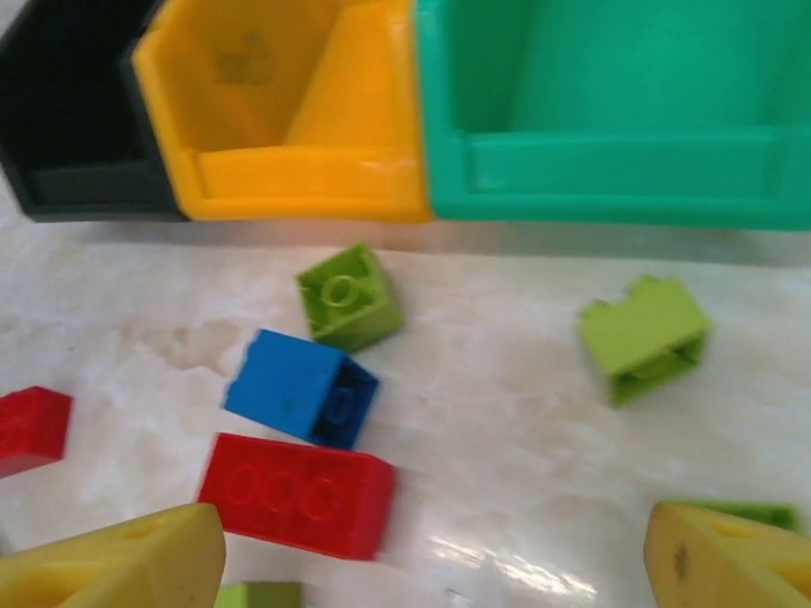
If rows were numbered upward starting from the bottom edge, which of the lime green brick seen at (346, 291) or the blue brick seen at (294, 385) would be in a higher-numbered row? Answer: the lime green brick
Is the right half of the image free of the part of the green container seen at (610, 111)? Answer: no
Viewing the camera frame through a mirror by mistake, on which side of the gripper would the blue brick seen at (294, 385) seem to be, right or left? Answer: right
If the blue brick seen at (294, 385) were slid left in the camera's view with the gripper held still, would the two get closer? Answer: no
